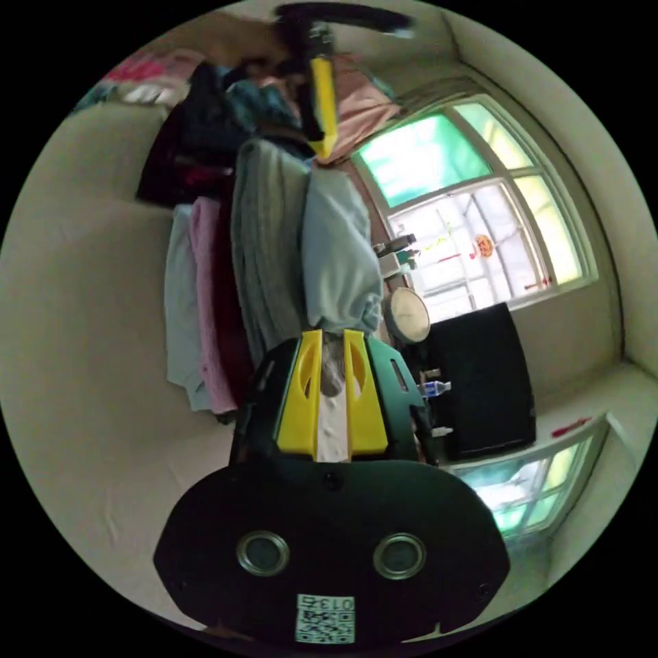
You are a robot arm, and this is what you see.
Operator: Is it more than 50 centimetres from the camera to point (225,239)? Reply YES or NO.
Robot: NO
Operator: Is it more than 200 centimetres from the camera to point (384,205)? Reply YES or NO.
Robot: NO
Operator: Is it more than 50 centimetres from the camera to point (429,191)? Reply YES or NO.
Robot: YES
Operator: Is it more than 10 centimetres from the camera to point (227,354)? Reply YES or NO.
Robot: YES
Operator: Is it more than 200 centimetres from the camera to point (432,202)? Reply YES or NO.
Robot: NO
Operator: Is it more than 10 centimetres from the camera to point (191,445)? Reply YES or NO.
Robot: YES
